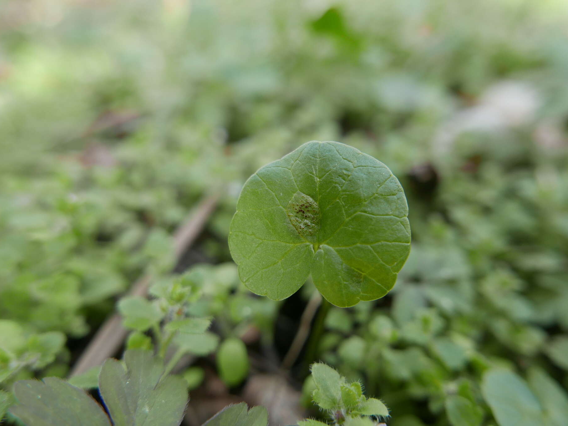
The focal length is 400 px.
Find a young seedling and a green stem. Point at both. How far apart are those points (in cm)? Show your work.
Young seedling: at (321, 226), depth ≈ 6.7 cm
Green stem: at (315, 336), depth ≈ 8.4 cm
Gap in the image plane ≈ 2.4 cm
Depth gap = 8.4 - 6.7 = 1.7 cm
Total distance = sqrt(gap in the image plane^2 + depth gap^2) = sqrt(2.4^2 + 1.7^2) = 2.9 cm
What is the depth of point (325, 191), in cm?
6.7
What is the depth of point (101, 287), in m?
0.094
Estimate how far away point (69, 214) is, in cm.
10.0
